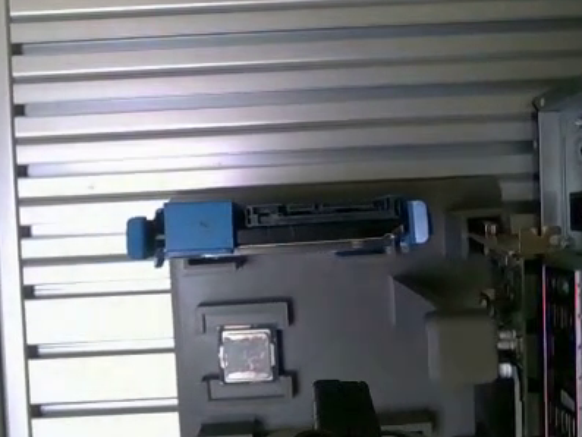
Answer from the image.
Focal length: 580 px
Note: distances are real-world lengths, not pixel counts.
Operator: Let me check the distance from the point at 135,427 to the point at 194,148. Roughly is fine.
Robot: About 0.19 metres.
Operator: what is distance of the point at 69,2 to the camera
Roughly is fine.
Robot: About 0.38 metres.
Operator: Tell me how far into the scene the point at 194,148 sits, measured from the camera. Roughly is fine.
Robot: About 0.38 metres.
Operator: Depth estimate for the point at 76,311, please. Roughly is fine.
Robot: About 0.38 metres.
